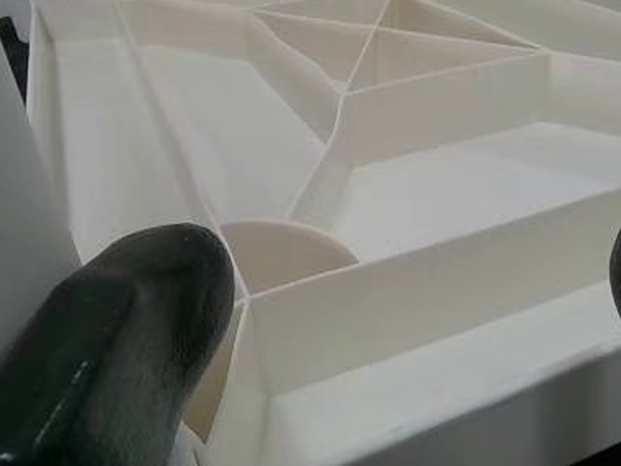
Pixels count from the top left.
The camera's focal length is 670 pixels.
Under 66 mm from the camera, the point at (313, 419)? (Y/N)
N
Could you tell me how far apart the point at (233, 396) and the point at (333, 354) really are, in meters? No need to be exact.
0.03 m
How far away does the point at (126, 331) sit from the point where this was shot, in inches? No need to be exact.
3 in
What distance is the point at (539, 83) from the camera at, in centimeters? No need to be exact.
26 cm
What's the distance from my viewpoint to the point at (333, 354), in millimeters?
137 mm
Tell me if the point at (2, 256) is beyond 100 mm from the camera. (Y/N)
N
